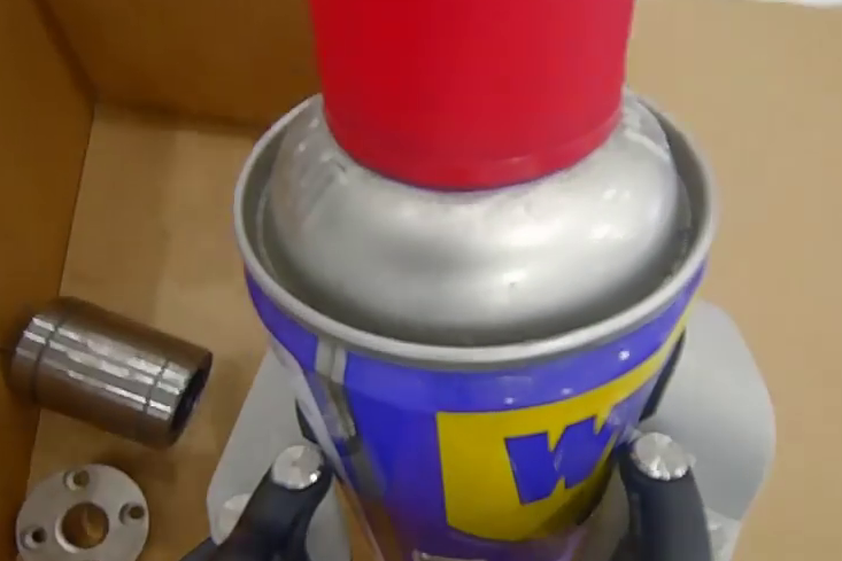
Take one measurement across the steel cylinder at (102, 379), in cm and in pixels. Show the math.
Physical size: about 4.7 cm
Edges: (86, 422), (127, 318)
Apparent size = sqrt((127 - 86)^2 + (422 - 318)^2) = 112 px
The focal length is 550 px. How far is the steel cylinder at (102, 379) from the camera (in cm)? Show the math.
Depth = focal length * physical size / apparent size = 550 * 4.7 / 112 = 23.1 cm
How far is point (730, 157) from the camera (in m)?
0.195
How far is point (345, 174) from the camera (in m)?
0.068
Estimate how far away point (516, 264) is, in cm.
6.3
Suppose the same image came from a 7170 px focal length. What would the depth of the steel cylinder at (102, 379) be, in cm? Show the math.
Depth = focal length * physical size / apparent size = 7170 * 4.7 / 112 = 300.9 cm
